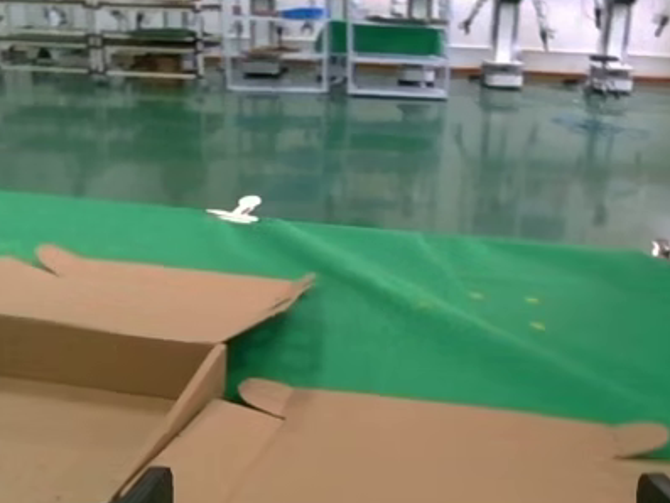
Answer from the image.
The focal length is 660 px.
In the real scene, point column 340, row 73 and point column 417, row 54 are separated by 27.9 inches, point to point.
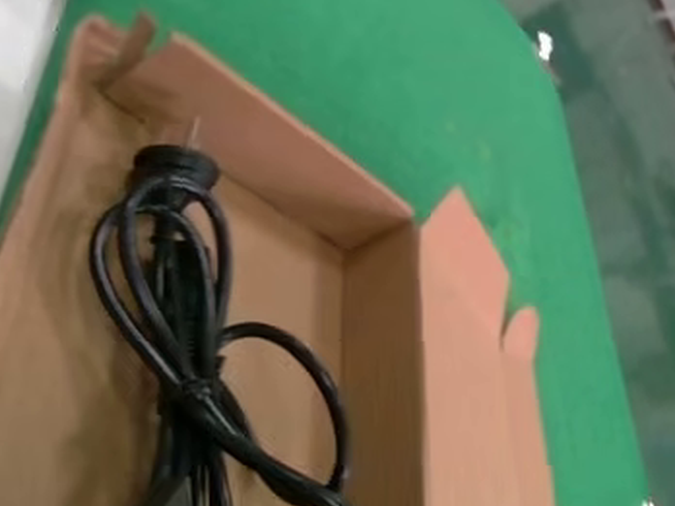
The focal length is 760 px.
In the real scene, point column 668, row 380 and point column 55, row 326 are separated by 126.5 inches, point to point.
